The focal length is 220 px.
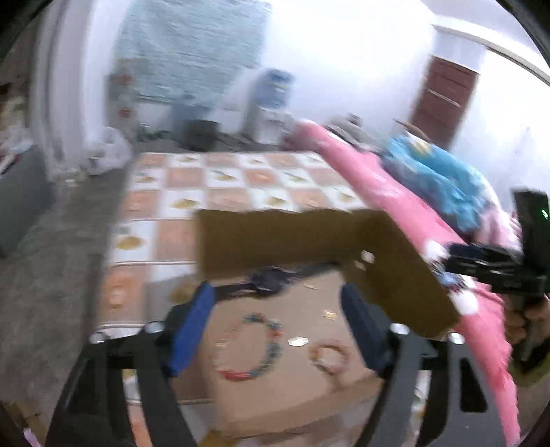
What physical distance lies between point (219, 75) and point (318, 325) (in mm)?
1993

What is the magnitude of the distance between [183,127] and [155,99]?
0.407m

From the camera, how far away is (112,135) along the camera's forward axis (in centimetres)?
120.4

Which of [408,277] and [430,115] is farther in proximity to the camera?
[430,115]

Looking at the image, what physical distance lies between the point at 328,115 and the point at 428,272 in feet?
7.358

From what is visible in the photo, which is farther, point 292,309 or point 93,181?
point 93,181

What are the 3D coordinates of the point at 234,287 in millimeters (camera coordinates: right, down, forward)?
(-54, 87, 279)

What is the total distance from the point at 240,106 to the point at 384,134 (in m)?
1.878

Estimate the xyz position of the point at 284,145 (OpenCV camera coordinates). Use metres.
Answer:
(0.051, -0.398, 1.047)

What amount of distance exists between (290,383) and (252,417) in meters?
0.062

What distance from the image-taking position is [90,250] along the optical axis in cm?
70.8

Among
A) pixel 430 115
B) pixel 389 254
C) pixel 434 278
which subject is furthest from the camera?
pixel 430 115

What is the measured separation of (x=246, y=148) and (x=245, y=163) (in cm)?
130.5

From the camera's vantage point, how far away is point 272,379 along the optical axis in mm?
200

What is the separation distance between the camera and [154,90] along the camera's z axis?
54.69 inches

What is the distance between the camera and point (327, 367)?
8.78 inches

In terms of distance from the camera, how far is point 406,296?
0.911ft

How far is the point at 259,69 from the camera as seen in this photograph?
158.5 centimetres

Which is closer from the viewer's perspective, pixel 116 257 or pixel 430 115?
pixel 116 257

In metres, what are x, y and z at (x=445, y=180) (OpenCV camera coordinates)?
(0.617, -0.164, 0.589)

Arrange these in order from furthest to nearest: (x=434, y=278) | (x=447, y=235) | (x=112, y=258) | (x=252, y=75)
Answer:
(x=252, y=75), (x=447, y=235), (x=112, y=258), (x=434, y=278)

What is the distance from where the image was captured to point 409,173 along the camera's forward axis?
2.239 feet

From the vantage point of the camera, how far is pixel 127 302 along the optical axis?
220 millimetres
